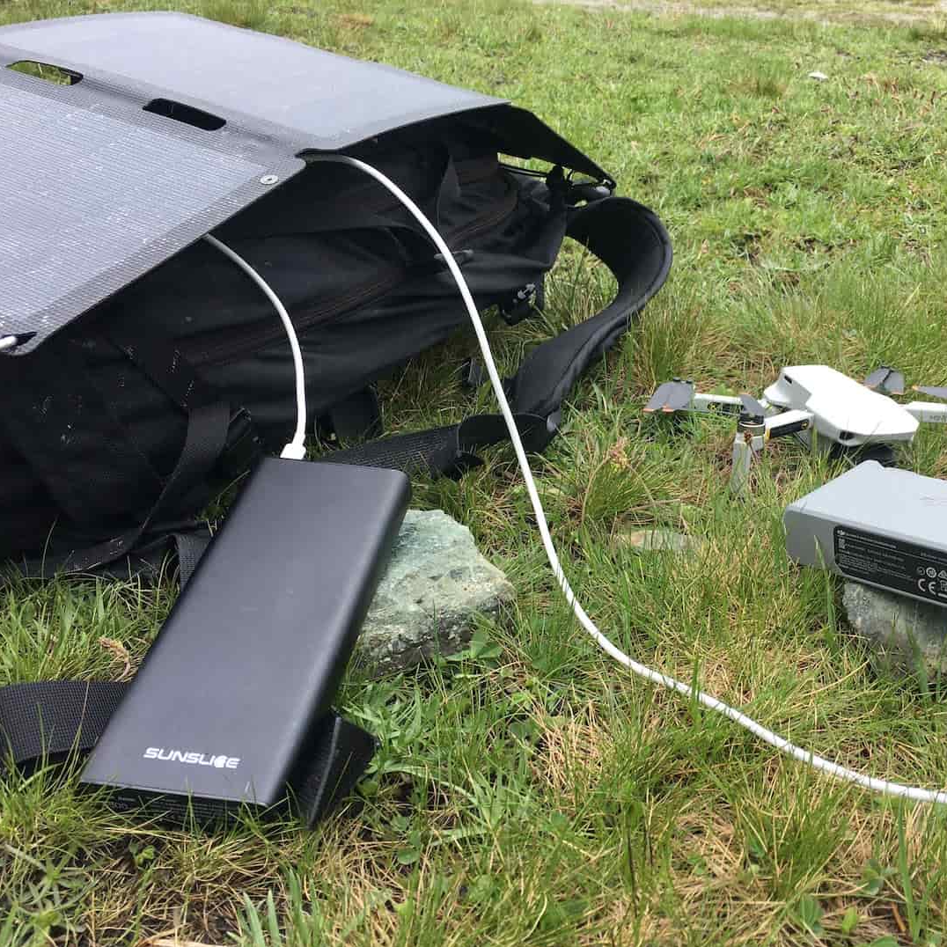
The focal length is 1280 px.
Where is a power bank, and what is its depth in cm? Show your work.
Position in the image: (254, 643)
Opposite edges: (157, 807), (360, 466)
Span in pixels = √((360 − 157)² + (807 − 466)²) = 397 px
Real span ≈ 14.5 cm
Depth = focal length × real span / span in pixels = 1280 × 14.5 / 397 = 46.8 cm
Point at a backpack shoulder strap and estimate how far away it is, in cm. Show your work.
Position in the image: (550, 358)
Opposite edges: (426, 472), (664, 226)
Span in pixels = √((664 − 426)² + (472 − 226)²) = 342 px
Real span ≈ 18.7 cm
Depth = focal length × real span / span in pixels = 1280 × 18.7 / 342 = 70.0 cm
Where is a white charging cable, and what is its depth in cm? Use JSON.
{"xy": [740, 715], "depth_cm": 47.4}
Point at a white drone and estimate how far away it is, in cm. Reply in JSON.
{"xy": [838, 412], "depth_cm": 63.8}
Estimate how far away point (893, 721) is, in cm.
49.1
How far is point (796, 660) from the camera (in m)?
0.513
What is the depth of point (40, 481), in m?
0.522
